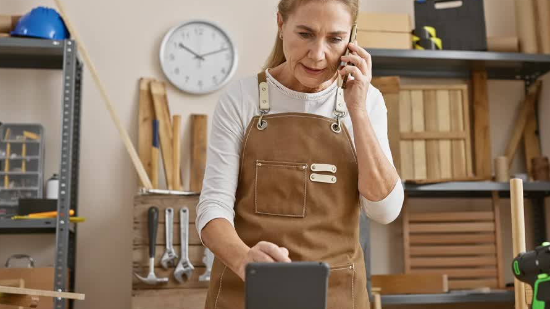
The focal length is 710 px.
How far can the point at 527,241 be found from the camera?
3496 millimetres

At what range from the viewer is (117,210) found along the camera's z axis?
3.39 metres

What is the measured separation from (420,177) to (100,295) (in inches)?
62.3

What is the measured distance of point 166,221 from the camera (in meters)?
2.94

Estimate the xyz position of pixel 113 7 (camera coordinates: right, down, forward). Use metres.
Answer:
(-0.80, -0.73, 3.52)

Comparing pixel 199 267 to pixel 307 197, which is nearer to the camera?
pixel 307 197

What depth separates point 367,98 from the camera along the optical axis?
164 cm

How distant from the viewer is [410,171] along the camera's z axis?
10.6 ft

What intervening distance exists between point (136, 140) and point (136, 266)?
29.1 inches

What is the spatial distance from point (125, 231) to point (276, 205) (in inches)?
76.6

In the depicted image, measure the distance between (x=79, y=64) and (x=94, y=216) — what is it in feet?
2.39

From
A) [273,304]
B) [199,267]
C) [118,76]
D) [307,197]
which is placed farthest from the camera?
[118,76]

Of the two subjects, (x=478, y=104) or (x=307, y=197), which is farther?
(x=478, y=104)

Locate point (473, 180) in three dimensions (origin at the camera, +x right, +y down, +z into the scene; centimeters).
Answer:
(94, 12, 332)

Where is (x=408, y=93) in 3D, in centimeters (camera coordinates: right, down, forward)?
(64, -29, 334)

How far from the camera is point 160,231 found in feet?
9.69

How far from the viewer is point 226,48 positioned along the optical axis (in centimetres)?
352

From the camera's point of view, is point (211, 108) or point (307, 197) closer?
point (307, 197)

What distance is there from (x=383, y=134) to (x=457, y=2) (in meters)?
2.38

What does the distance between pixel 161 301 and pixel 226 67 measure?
3.97 feet

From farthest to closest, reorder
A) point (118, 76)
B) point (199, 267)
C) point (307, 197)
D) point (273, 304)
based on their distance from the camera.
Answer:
point (118, 76) > point (199, 267) > point (307, 197) > point (273, 304)

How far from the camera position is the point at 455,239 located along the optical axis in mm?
3390

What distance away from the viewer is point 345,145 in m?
1.64
